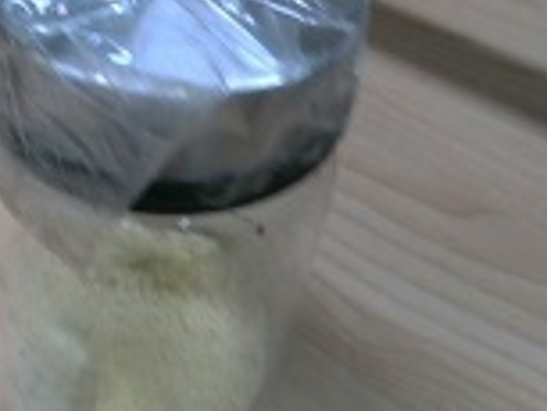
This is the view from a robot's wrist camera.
What's the 3D distance the spot at (395, 130) to the jar at (166, 223)? (in cm)
approximately 18.3 cm
Tell me which of the spot at (309, 391) and the spot at (5, 62) sits nearer to the lens.
the spot at (5, 62)
What depth would a depth sensor at the camera report for the spot at (395, 130)? (in cm)
approximately 27.4 cm
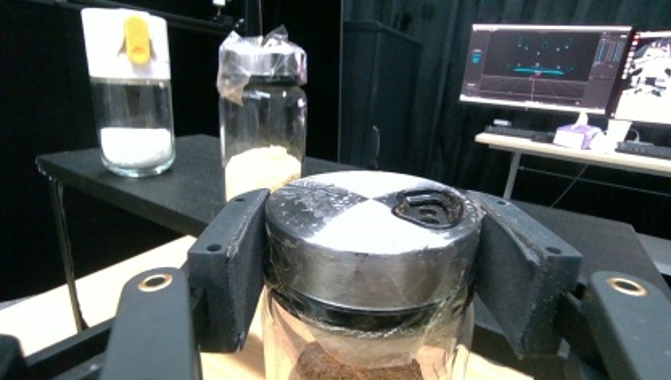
What's the 3D distance the spot at (53, 224) to the jar at (369, 231)? (in cm)
approximately 143.3 cm
Tell me which of the jar at (369, 231) and the spot at (438, 70) sits nearer to the lens.
the jar at (369, 231)
What depth would a depth sensor at the camera report for the spot at (168, 253)? (in cm)
approximately 60.0 cm
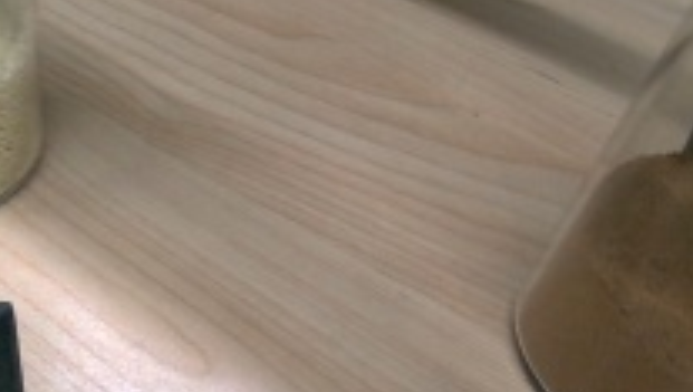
What's the 3D distance the brown jar at (681, 293) to the spot at (641, 350)? (in cm)
approximately 1.4 cm
Tell me which of the brown jar at (681, 293) and the spot at (393, 363) sits nearer to the lens.
the brown jar at (681, 293)
What depth would a depth sensor at the camera report for the spot at (356, 48)? (in cm)
approximately 24.4 cm
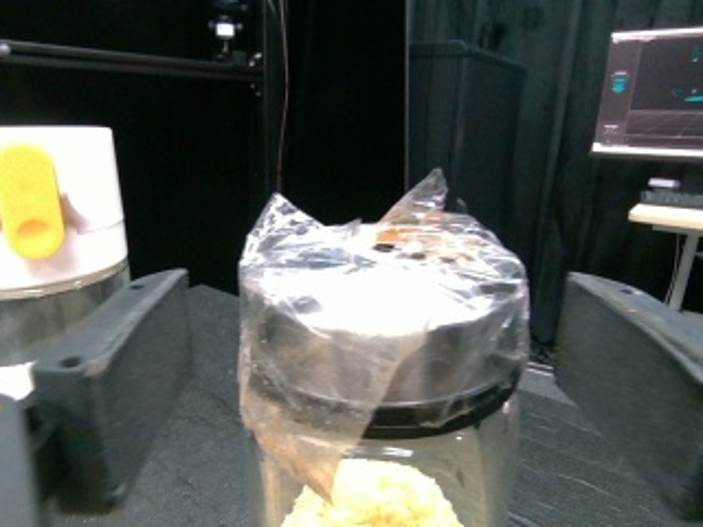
What's the 3D distance the jar at (383, 438) to the spot at (451, 194)? (in cm)
approximately 142.3 cm
Tell me which of the spot at (451, 194) and the jar at (383, 438) sits nearer to the lens.
the jar at (383, 438)
What depth would a depth sensor at the camera report for the spot at (319, 91)? (in cm)
approximately 133.1 cm
